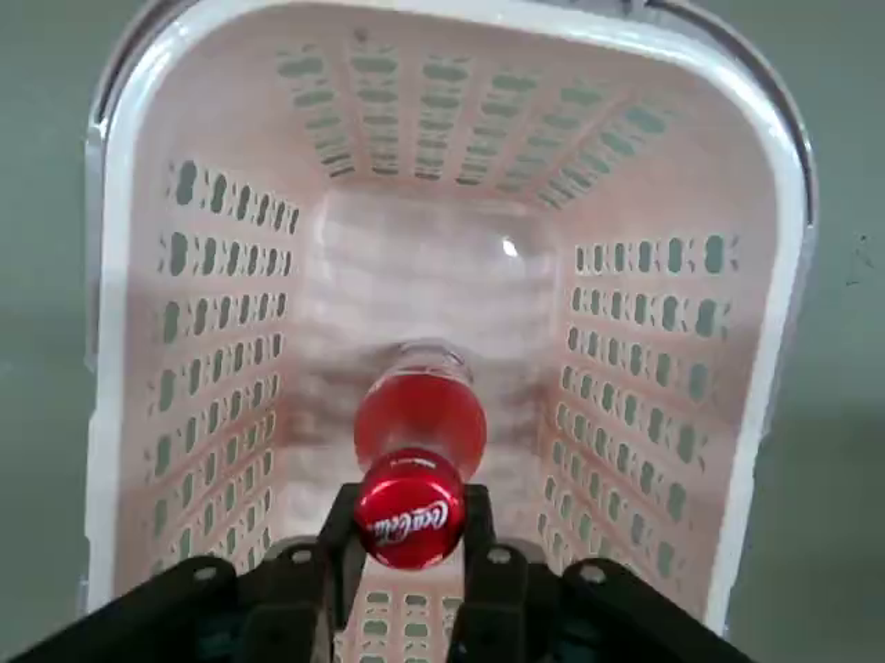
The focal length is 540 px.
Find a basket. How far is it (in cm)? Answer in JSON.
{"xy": [567, 194], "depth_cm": 26.9}
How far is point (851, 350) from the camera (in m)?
0.342
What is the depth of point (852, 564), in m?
0.362
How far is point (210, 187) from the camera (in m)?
0.181
